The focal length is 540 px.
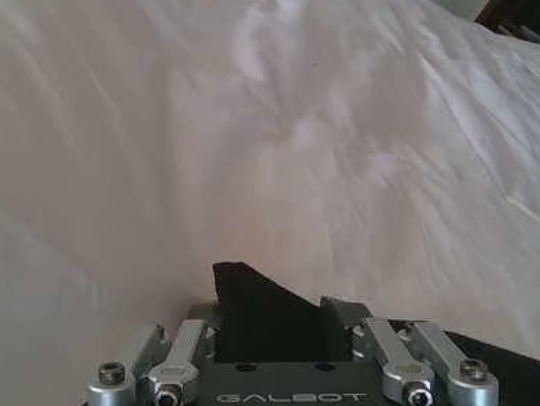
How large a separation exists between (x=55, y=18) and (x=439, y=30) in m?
0.883

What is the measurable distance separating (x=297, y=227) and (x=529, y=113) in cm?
58.3

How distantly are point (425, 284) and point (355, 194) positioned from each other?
67 millimetres

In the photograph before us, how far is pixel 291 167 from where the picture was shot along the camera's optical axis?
0.319 metres

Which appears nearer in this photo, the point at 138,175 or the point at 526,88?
the point at 138,175

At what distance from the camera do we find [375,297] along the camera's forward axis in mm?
260

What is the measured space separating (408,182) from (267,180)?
0.397ft

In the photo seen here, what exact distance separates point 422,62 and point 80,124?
56.5 centimetres

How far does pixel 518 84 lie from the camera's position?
3.383 ft

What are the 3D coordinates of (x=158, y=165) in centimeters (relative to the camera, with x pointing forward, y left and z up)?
(23.9, 5.0, 1.7)

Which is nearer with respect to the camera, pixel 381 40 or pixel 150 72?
pixel 150 72

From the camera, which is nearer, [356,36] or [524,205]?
[524,205]

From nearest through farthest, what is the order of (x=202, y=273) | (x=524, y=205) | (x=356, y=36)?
(x=202, y=273), (x=524, y=205), (x=356, y=36)

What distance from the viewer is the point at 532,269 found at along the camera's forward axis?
35.9 centimetres

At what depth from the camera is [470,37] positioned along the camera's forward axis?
1.205 metres

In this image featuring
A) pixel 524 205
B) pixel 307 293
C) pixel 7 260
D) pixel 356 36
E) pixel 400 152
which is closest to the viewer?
pixel 7 260

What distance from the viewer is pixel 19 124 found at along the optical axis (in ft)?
0.582

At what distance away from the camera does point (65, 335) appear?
0.147 m

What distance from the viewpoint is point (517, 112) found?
0.700m

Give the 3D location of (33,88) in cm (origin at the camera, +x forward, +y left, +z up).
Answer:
(19.5, 8.7, 4.2)

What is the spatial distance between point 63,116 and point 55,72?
0.086 feet

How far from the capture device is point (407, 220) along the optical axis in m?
0.327

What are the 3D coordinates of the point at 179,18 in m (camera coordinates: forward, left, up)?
(0.390, 0.066, 0.134)
